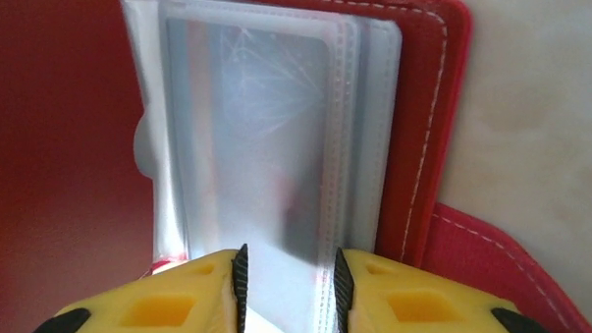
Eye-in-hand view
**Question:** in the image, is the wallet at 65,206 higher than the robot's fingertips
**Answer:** Yes.

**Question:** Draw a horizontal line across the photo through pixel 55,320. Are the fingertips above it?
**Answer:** Yes.

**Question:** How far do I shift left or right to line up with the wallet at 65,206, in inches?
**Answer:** Left 2.4 inches.

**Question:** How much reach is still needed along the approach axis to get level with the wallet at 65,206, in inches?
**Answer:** 0.6 inches.

